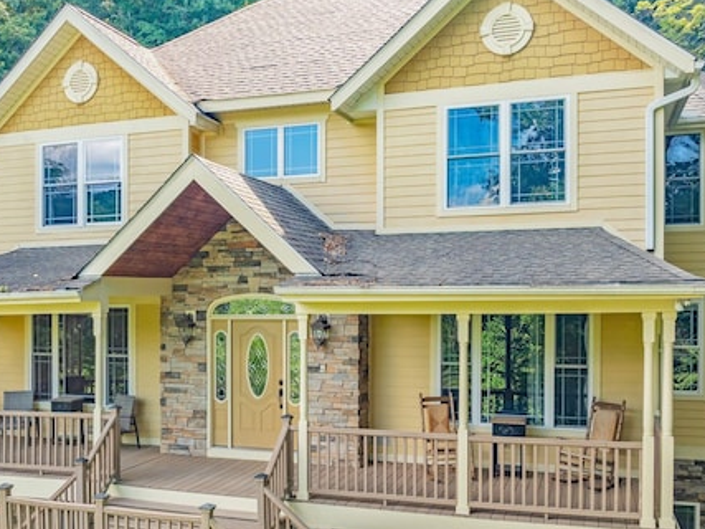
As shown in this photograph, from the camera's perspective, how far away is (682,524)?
11203 mm

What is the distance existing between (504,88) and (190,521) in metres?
7.29

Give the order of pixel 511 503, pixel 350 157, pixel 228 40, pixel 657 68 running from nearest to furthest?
pixel 511 503
pixel 657 68
pixel 350 157
pixel 228 40

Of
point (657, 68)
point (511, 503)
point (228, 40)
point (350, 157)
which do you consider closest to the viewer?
point (511, 503)

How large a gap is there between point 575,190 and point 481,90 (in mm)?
2018

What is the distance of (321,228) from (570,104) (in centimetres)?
402

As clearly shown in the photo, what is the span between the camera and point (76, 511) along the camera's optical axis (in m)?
7.46

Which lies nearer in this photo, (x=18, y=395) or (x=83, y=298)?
(x=83, y=298)

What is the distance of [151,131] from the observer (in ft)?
38.5

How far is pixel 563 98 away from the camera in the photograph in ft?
32.2

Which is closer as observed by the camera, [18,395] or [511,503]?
[511,503]

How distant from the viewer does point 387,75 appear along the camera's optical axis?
10394 mm

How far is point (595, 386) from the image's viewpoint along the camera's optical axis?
9.57m

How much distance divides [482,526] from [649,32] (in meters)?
6.68

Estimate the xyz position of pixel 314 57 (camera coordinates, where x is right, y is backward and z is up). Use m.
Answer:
(-0.70, -12.23, 3.70)

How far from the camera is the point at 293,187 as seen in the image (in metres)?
11.3

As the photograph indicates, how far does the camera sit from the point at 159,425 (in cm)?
1171

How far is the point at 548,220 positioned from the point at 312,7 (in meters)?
7.47

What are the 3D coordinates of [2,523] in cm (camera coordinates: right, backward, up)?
(-413, -754, -304)

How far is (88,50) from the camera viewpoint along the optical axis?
12.1 meters

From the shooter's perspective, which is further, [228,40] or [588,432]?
[228,40]

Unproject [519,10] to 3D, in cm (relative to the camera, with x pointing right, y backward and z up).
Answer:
(238, -999, 363)

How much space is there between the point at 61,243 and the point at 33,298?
281 centimetres
